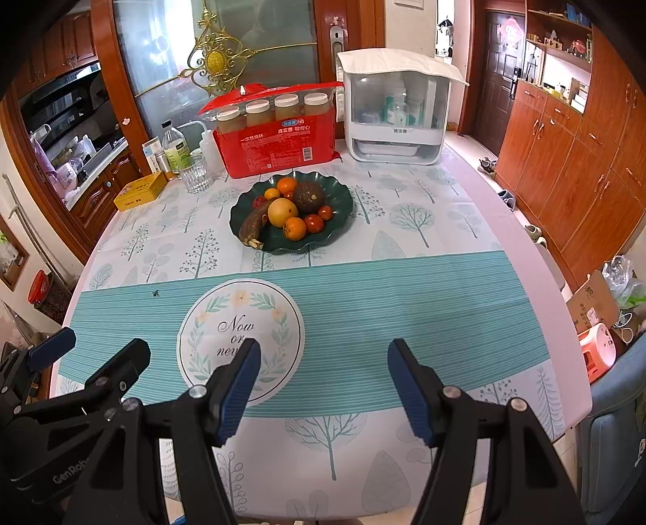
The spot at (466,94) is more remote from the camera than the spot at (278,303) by 1635 millimeters.
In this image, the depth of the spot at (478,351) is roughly 292 millimeters.
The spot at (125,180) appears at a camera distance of 1301 millimeters.
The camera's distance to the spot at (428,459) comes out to 219 millimeters.
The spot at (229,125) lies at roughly 450 millimeters from the camera.
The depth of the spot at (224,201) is 533 millimeters.
